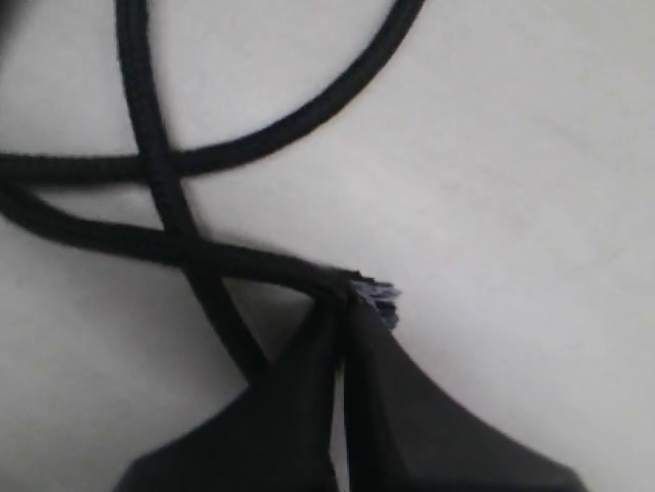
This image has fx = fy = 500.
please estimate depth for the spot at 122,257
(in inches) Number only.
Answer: 4.7
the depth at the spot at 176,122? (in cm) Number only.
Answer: 11.9
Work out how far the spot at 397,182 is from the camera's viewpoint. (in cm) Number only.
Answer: 12.9
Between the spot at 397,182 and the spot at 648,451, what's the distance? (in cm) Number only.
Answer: 10.9
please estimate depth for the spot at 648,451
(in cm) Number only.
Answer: 14.7
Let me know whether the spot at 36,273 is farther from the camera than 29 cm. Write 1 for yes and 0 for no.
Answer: 0
